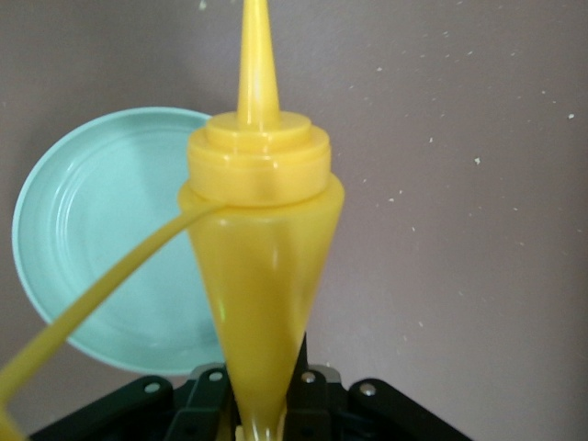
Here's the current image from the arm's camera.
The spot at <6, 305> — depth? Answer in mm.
~265 mm
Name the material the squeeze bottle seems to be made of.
Soft plastic
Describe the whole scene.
A yellow squeeze bottle with a pointed nozzle is held close to the camera by a black gripper. Behind it, a round mint-green plate rests on a brownish-grey surface dotted with pale specks.
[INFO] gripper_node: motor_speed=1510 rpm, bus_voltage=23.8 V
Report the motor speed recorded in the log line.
The motor speed recorded is 1510 rpm.
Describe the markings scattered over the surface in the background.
Small pale specks
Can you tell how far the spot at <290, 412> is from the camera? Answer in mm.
~93 mm
